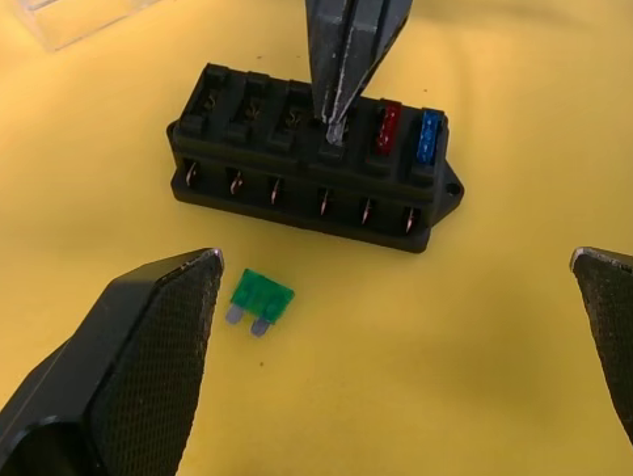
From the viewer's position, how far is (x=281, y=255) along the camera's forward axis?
183 mm

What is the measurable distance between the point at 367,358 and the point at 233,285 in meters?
0.051

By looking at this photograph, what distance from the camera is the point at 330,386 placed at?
6.27 inches

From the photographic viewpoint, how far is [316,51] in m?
0.151

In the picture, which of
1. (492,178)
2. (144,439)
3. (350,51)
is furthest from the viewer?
(492,178)

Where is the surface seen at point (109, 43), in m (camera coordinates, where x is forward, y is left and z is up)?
(0.236, 0.094, 0.088)

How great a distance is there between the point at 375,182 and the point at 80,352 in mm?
113

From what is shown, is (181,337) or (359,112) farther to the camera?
(359,112)

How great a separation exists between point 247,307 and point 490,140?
11.6 centimetres

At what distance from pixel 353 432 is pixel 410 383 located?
0.023m

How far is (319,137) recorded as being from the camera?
0.553 ft

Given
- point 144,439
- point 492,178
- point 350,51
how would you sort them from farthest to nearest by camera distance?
1. point 492,178
2. point 350,51
3. point 144,439

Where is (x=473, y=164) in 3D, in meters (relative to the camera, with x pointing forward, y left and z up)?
(0.198, -0.062, 0.029)

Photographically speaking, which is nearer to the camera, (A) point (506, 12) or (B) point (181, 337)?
(B) point (181, 337)

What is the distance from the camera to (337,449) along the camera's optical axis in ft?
0.495

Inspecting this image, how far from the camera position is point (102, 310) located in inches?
2.77

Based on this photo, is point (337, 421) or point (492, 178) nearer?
point (337, 421)

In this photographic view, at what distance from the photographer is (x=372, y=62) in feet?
0.492

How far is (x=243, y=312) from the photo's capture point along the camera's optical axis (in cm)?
17.0

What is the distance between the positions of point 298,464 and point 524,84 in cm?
17.7

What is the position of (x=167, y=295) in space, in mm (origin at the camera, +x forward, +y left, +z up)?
(76, 21, -8)

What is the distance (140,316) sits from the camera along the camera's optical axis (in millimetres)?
69
